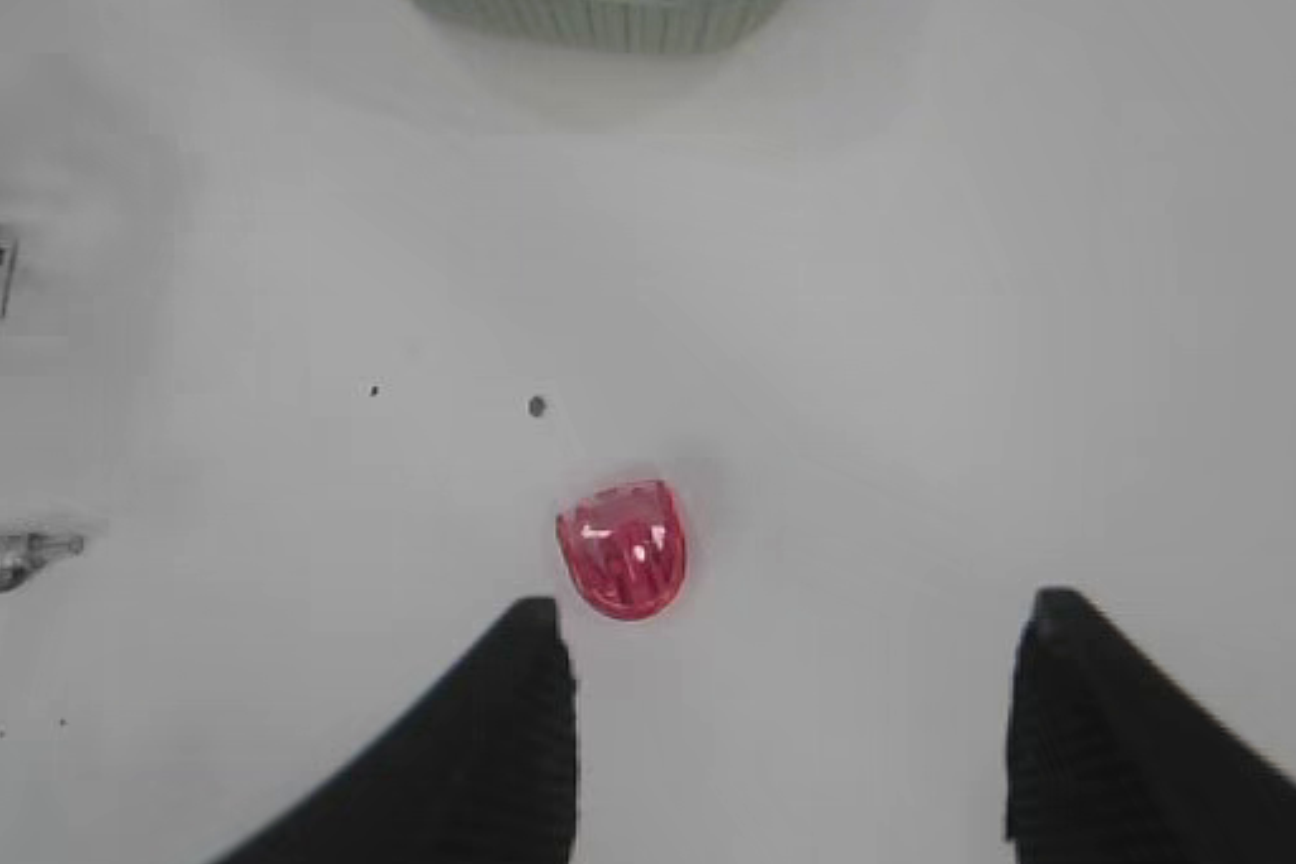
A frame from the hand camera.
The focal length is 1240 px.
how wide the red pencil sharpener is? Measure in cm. 3.7
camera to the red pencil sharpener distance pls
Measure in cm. 37.9
